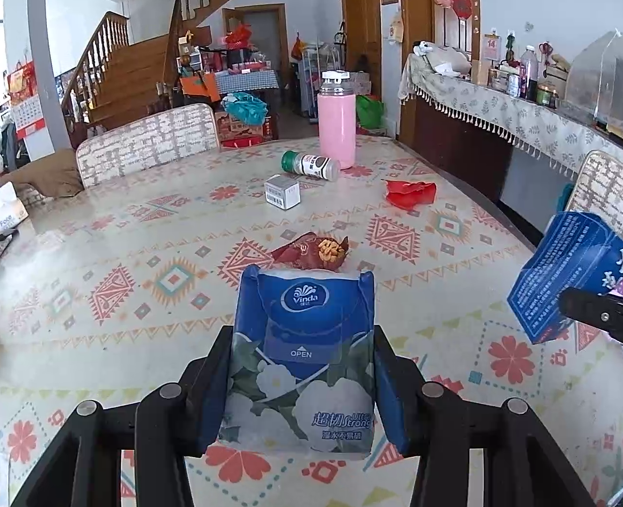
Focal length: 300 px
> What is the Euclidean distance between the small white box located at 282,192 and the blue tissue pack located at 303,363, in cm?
36 cm
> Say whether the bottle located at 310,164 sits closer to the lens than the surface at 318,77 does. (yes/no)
yes
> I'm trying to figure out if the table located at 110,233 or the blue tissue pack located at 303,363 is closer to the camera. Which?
the blue tissue pack
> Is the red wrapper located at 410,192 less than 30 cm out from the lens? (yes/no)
no
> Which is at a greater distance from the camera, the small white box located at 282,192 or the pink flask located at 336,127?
the pink flask
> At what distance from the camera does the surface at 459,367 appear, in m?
0.23 m
